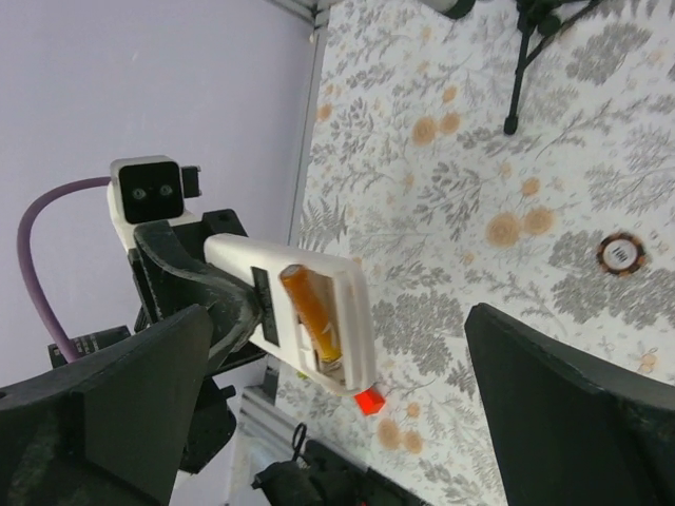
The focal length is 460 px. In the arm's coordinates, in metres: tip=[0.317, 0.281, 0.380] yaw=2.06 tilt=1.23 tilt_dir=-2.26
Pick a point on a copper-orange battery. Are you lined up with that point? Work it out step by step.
Copper-orange battery: at (309, 308)
Going straight down, the gripper lands at: (655, 328)
Offset right in the image ≈ -0.025 m
Offset up in the image ≈ 0.003 m
Image right, in the arm's axes = (cos(yaw), sin(yaw)) = (cos(2.06), sin(2.06)) = (-0.470, 0.883)
Image up, in the arm's axes = (-sin(yaw), cos(yaw)) = (-0.883, -0.470)
Move = offset right * image right + offset up * image up = -0.025 * (-0.470, 0.883) + 0.003 * (-0.883, -0.470) = (0.009, -0.023) m
Goal = tip + move = (0.317, 0.281) + (0.009, -0.023) = (0.326, 0.258) m
Distance to move = sqrt(0.009^2 + (-0.023)^2) = 0.025 m
Lined up (within 0.02 m)? 0.025 >= 0.02, so no
